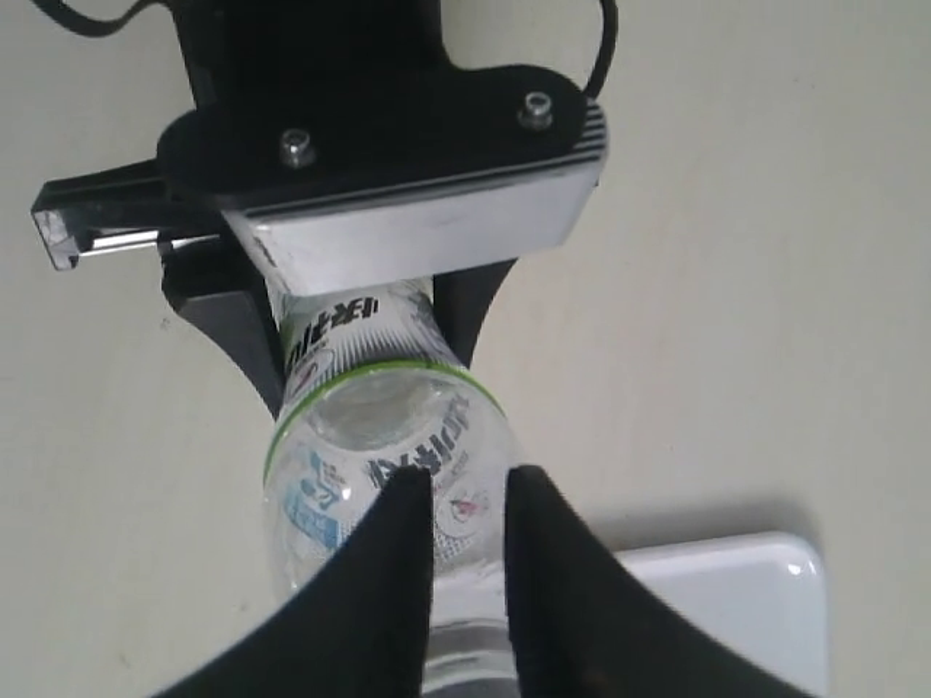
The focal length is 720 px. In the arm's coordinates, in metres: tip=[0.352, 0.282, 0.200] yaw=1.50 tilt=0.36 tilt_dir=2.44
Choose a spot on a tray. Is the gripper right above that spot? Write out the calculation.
Tray: at (728, 612)
Spot straight below the gripper: (355, 368)
Error right in the picture ≈ 0.196 m
Error up in the picture ≈ -0.130 m
Picture right, in the arm's axes = (cos(yaw), sin(yaw)) = (cos(1.50), sin(1.50)) = (0.071, 0.997)
Picture up, in the arm's axes = (-sin(yaw), cos(yaw)) = (-0.997, 0.071)
Move = error right × picture right + error up × picture up = 0.196 × (0.071, 0.997) + (-0.130) × (-0.997, 0.071) = (0.144, 0.186) m
Target = tip + move = (0.352, 0.282) + (0.144, 0.186) = (0.496, 0.468) m
Length of the move = √(0.144² + 0.186²) = 0.235 m
Lined up (within 0.02 m)? 0.235 ≥ 0.02, so no
